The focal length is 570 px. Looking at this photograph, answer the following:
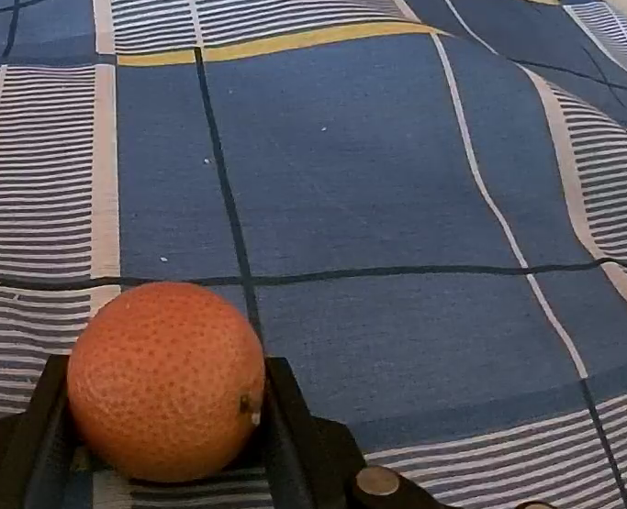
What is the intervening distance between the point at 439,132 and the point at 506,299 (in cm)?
7.2

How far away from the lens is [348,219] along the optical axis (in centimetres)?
17.5

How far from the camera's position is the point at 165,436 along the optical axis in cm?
9.2

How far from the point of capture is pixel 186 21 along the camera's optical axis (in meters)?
0.216

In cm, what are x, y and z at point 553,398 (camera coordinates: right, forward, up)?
(7.0, 14.8, -4.0)

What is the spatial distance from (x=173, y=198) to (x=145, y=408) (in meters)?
0.084

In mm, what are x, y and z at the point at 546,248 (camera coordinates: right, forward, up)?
(85, 192, 1)

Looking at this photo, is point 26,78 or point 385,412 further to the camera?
point 26,78

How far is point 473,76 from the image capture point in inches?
8.37

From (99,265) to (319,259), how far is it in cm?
6.1

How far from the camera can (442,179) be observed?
202 mm

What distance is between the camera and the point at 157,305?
0.335ft

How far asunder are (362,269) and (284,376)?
59mm

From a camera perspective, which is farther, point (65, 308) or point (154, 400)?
point (65, 308)

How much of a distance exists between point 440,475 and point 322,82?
0.480 feet

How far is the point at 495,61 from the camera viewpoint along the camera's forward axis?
0.714 feet

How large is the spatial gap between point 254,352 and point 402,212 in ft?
0.309

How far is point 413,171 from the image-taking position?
0.200 metres

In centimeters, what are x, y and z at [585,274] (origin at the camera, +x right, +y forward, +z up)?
(9.9, 18.7, -0.8)

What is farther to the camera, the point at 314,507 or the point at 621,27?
the point at 621,27

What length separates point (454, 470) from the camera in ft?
0.416

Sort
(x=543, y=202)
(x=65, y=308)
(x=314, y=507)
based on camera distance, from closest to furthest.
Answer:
(x=314, y=507) → (x=65, y=308) → (x=543, y=202)

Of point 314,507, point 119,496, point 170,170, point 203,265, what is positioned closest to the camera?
point 314,507
